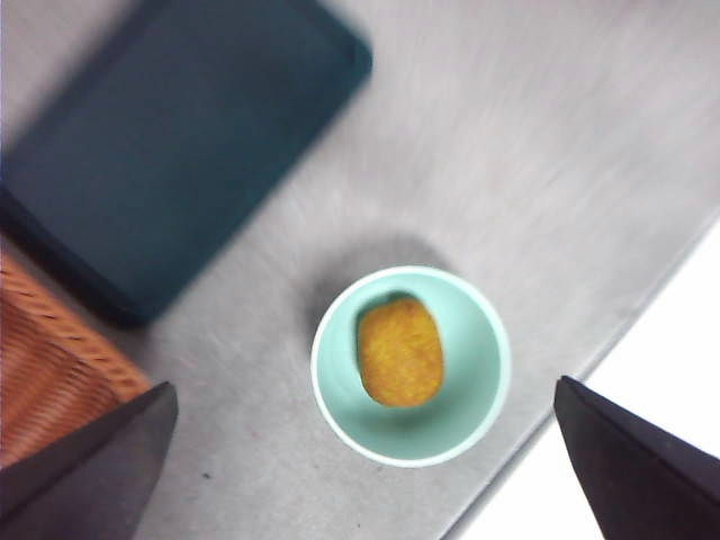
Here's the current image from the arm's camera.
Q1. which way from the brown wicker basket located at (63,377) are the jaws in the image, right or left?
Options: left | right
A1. right

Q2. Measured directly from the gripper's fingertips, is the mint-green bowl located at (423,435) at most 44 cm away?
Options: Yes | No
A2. Yes

